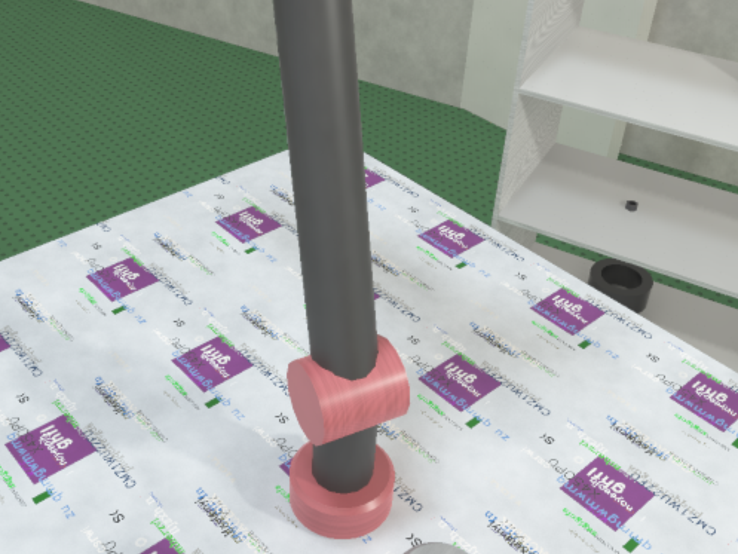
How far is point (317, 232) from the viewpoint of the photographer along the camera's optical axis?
566 mm

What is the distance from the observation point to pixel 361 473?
66.3cm

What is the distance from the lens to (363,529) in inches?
26.57

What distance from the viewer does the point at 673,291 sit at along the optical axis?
177.6 centimetres

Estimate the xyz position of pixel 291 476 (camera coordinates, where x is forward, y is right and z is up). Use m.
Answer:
(0.683, -0.058, -0.149)

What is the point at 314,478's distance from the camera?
2.228 feet

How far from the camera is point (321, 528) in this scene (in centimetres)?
67.2

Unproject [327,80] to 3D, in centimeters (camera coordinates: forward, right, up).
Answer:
(52.5, -2.5, 11.5)

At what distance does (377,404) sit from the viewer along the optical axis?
24.25 inches

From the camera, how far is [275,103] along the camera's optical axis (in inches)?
111.60

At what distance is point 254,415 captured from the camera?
2.537 ft

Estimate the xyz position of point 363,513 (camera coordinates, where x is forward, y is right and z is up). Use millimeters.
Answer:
(663, -5, -171)

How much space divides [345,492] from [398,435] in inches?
4.25
